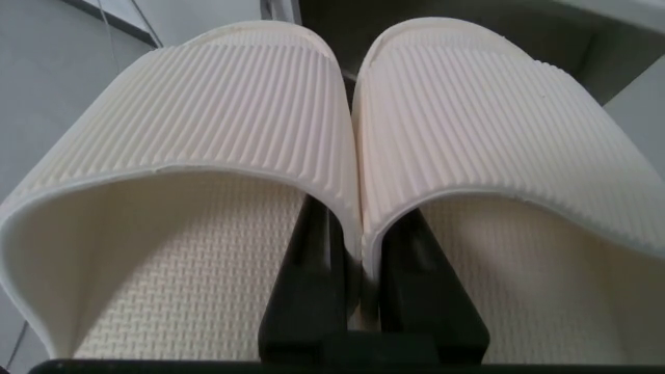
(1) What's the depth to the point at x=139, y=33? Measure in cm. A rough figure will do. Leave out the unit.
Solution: 107
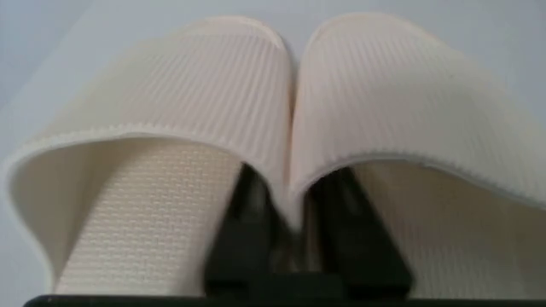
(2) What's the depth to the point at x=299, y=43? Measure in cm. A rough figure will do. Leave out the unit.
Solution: 22
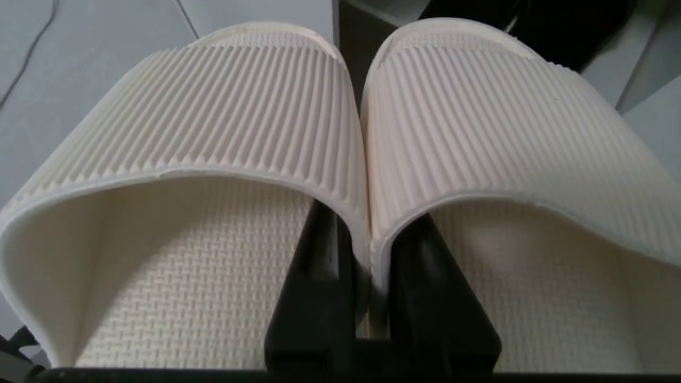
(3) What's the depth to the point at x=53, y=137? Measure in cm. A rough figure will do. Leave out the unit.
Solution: 90
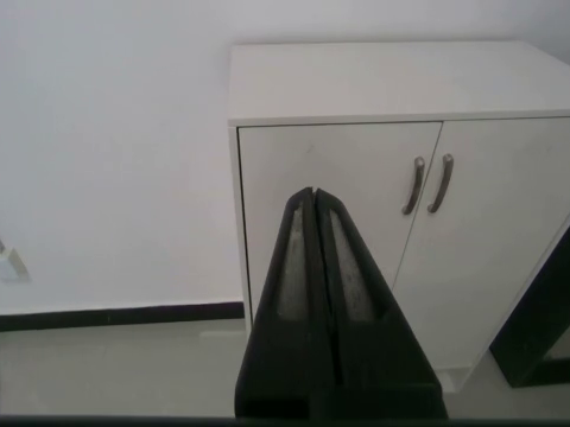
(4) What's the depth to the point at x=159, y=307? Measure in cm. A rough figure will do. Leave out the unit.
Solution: 114
